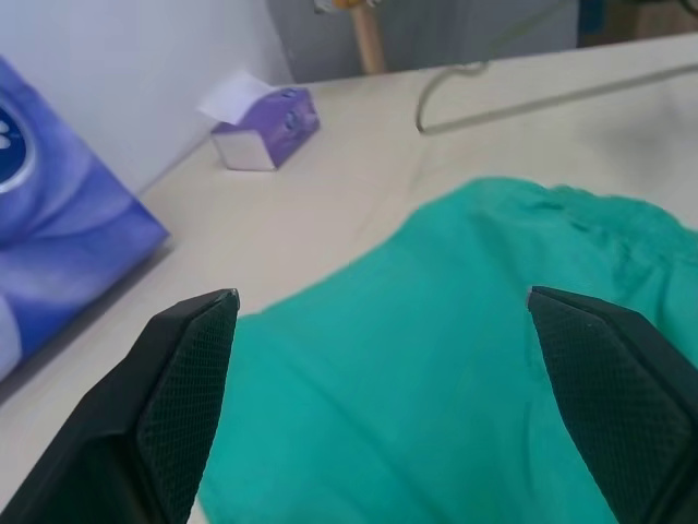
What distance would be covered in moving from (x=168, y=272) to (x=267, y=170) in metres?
0.194

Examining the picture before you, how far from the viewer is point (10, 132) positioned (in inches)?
14.80

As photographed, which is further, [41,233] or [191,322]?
[41,233]

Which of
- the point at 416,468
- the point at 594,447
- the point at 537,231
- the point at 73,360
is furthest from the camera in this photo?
the point at 73,360

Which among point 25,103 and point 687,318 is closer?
point 687,318

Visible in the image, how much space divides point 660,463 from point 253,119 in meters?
0.558

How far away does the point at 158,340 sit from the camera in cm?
7.3

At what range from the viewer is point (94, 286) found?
43.4cm

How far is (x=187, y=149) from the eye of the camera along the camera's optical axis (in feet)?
2.296

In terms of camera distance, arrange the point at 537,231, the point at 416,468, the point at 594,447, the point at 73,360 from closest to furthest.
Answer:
the point at 594,447
the point at 416,468
the point at 537,231
the point at 73,360

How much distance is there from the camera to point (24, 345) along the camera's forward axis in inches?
15.44

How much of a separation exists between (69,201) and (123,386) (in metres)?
0.431

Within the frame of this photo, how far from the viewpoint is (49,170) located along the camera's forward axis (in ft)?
1.309

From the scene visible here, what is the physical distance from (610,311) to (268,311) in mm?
285

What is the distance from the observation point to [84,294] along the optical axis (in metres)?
0.427

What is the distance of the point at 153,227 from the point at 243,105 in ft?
0.689

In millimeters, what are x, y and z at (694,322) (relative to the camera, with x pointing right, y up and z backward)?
(187, -32, -228)

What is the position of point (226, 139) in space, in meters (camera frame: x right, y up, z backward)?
(-0.162, 0.166, -0.567)

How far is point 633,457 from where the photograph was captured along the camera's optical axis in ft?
0.221

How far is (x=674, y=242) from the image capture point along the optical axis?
26.8 cm

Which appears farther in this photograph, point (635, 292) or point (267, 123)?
point (267, 123)

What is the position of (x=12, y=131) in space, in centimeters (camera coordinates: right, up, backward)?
(-30.0, 11.9, -37.7)
